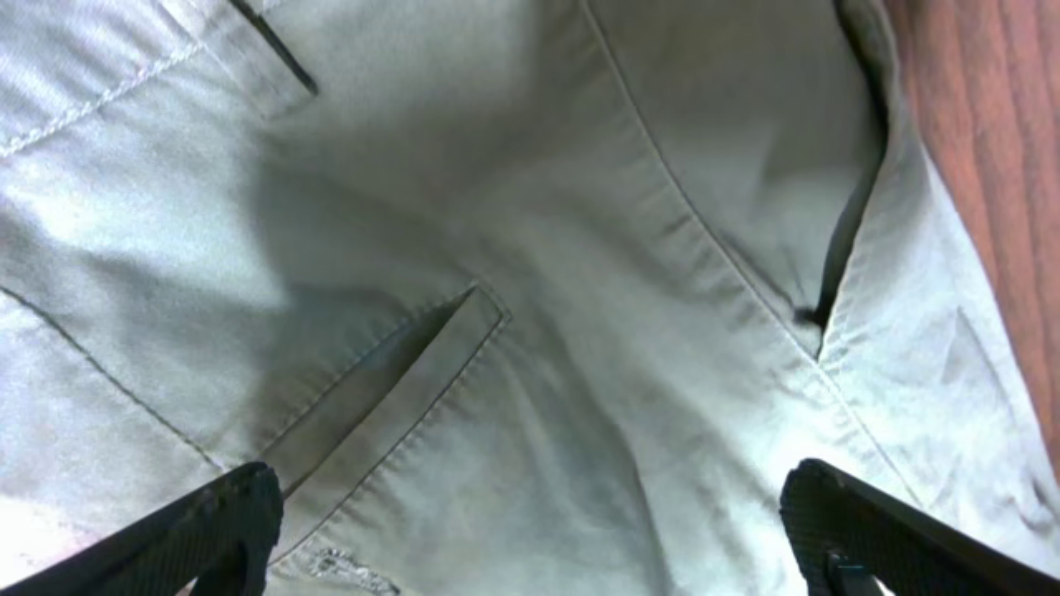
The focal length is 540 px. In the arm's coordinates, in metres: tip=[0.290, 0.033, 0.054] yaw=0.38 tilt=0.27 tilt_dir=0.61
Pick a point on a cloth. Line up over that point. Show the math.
Cloth: at (509, 259)
Spot straight below the gripper: (470, 327)
Error right in the picture ≈ 0.011 m
Error up in the picture ≈ 0.020 m
Picture right, in the arm's axes = (cos(yaw), sin(yaw)) = (cos(0.38), sin(0.38)) = (0.929, 0.371)
Picture up, in the arm's axes = (-sin(yaw), cos(yaw)) = (-0.371, 0.929)
Move = error right * picture right + error up * picture up = 0.011 * (0.929, 0.371) + 0.020 * (-0.371, 0.929) = (0.003, 0.023) m
New position = tip + move = (0.290, 0.033) + (0.003, 0.023) = (0.293, 0.056) m
Distance to move = sqrt(0.003^2 + 0.023^2) = 0.023 m
Lined up already (within 0.02 m)? 0.023 >= 0.02, so no
